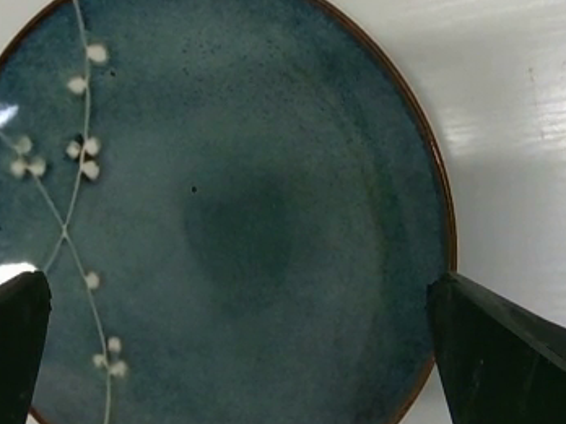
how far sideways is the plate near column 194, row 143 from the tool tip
Left 18 mm.
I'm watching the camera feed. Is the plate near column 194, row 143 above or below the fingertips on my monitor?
Above.
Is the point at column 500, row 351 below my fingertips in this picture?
Yes.
